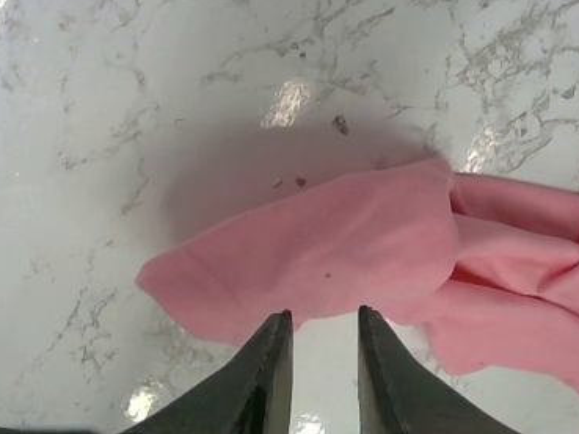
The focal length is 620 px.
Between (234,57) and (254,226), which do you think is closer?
(254,226)

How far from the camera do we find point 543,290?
0.34 m

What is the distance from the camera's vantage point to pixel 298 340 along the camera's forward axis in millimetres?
344

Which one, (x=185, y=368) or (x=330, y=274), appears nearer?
(x=330, y=274)

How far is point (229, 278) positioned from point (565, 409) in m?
0.32

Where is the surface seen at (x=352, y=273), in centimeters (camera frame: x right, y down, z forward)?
(2.7, 2.4, 26.1)

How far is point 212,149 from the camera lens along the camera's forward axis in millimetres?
285

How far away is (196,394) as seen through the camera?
0.10 meters

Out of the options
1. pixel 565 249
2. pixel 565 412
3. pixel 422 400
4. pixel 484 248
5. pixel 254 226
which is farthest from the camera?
pixel 565 412

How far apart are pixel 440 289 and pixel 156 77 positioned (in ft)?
0.57

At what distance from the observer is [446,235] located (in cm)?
27.1

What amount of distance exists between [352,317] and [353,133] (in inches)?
4.25

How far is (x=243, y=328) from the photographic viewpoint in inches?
9.96

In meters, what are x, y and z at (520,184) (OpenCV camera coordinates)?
(0.128, -0.018, 0.334)

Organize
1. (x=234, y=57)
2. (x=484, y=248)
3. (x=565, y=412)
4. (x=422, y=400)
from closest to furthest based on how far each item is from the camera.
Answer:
(x=422, y=400) < (x=234, y=57) < (x=484, y=248) < (x=565, y=412)

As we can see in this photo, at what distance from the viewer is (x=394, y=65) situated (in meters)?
0.29

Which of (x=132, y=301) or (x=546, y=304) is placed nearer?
(x=132, y=301)

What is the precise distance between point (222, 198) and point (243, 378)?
199 millimetres

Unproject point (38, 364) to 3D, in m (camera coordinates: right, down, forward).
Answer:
(-0.125, 0.074, 0.310)

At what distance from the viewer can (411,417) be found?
83 millimetres

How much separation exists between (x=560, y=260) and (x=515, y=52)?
0.12 metres

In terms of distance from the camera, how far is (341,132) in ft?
0.97

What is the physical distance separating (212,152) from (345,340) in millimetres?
139
